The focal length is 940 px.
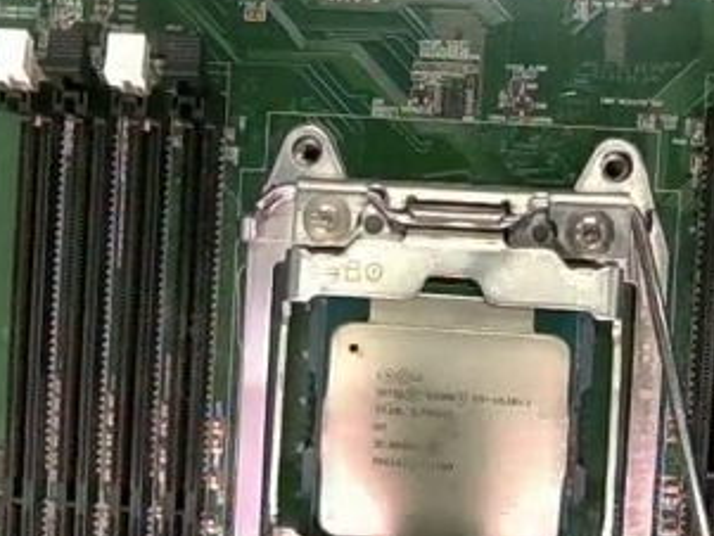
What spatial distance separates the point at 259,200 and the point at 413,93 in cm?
3.4

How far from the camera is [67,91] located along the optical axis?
0.16 m

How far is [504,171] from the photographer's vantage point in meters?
0.17

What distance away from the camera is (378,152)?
6.74 inches

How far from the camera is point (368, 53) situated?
0.561ft

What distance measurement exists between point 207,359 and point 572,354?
0.216 feet

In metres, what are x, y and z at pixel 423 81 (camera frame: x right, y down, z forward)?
(0.012, -0.034, 0.170)

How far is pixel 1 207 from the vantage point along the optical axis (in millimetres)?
176

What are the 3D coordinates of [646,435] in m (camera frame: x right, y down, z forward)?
(0.052, 0.030, 0.166)

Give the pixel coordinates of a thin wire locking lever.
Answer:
[689, 466]

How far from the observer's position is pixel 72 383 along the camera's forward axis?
175 millimetres

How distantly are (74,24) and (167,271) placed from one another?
5.0cm

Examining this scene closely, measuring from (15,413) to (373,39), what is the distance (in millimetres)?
96

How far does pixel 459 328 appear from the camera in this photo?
163mm

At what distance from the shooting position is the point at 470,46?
0.17 metres

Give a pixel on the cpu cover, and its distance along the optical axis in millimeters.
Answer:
(262,439), 173 millimeters
